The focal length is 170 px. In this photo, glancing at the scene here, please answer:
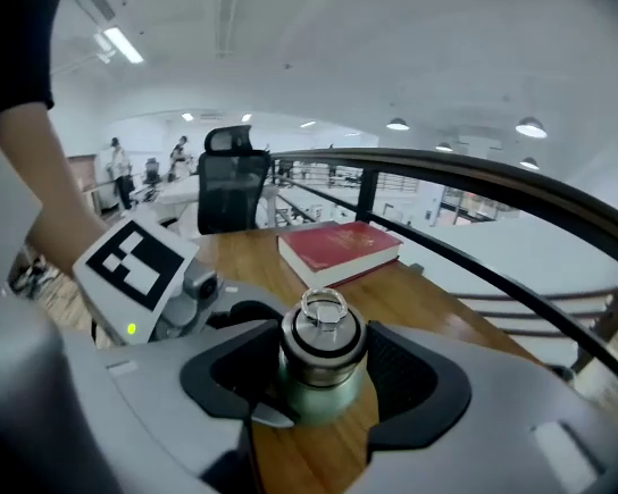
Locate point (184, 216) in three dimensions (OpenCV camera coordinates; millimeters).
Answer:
(-804, -187, 974)

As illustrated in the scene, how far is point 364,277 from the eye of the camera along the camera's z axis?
0.333m

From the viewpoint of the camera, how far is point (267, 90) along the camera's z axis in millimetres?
2765

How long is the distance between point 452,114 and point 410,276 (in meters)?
4.993

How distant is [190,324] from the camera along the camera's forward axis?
93mm

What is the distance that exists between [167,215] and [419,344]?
1.280 metres

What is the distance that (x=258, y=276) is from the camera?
1.061 feet

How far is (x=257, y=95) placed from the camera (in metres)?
2.808

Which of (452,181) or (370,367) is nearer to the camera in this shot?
(370,367)

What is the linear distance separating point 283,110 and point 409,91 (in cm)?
293.9

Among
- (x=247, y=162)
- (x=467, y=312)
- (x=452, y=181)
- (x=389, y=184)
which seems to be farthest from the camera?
(x=389, y=184)

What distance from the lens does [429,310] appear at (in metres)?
0.248

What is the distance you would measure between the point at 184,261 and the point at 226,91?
4301mm

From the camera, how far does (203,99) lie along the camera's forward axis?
8.203 feet

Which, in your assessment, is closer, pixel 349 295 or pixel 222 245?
pixel 349 295

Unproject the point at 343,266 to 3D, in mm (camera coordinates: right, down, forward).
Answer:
(61, 35, 299)

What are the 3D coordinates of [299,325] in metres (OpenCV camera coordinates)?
(-0.006, 0.049, 0.101)

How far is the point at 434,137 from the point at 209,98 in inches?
234.84

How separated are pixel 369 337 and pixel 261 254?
0.333 metres

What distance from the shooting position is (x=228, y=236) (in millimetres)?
461

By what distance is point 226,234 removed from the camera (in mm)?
475

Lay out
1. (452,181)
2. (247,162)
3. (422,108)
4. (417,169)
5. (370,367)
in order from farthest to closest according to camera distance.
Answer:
(422,108) → (247,162) → (417,169) → (452,181) → (370,367)

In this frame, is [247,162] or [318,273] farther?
[247,162]
